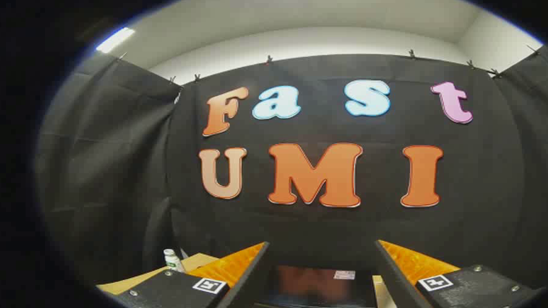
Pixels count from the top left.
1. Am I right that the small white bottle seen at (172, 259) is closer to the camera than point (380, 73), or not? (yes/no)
Yes.
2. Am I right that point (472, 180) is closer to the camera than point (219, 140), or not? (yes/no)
Yes.
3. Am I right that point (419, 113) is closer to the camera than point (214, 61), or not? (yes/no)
Yes.
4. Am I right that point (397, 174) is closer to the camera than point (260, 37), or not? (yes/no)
Yes.
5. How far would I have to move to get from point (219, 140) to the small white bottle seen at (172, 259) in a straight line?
Roughly 0.678m.
